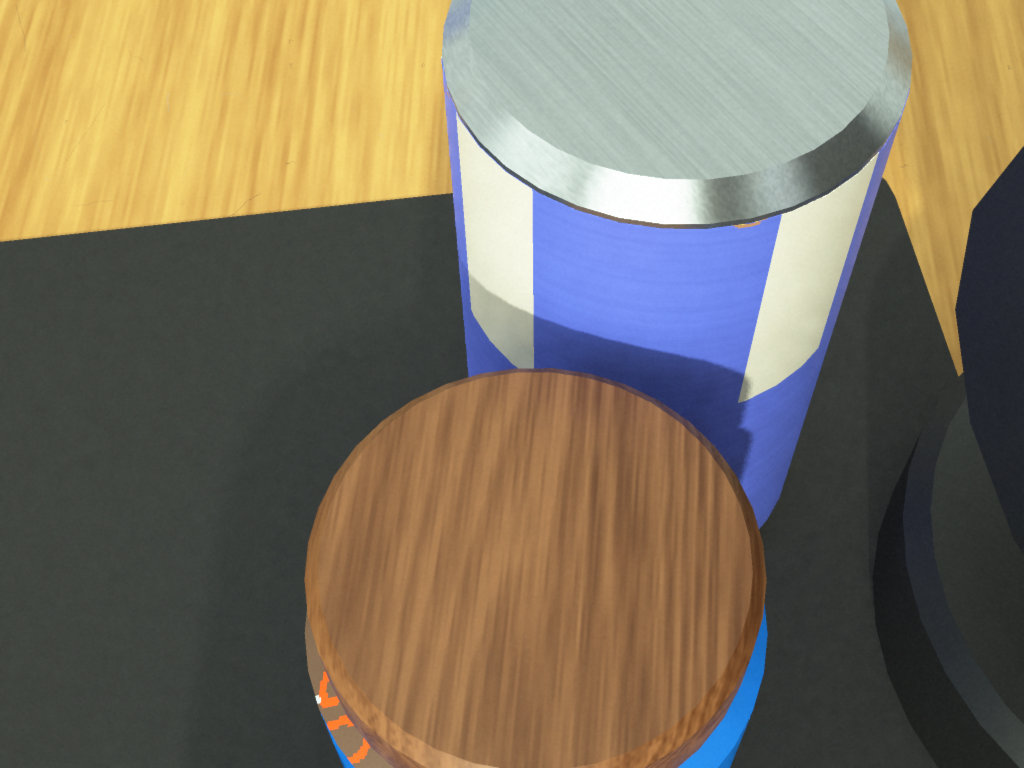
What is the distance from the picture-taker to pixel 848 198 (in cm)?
18.5

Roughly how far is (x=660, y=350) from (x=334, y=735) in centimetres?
7.1

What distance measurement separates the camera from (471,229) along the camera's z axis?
20.6 cm

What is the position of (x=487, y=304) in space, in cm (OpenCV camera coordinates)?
(-0.4, -1.3, 21.7)

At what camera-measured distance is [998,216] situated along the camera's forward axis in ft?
0.633

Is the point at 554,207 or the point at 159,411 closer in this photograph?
the point at 554,207

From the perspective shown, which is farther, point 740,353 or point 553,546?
point 740,353

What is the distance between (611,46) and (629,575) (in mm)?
72

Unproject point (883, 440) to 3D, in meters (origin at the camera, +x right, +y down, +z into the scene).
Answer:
(0.080, 0.012, 0.294)

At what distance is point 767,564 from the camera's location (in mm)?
279

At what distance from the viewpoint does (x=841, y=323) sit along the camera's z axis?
31.0cm

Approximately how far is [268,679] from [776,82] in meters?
0.154

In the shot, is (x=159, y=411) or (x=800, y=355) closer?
(x=800, y=355)

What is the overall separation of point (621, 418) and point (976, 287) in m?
0.060

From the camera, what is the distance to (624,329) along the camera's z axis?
0.198m

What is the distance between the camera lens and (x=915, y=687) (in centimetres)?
24.9

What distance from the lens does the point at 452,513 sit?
0.181m
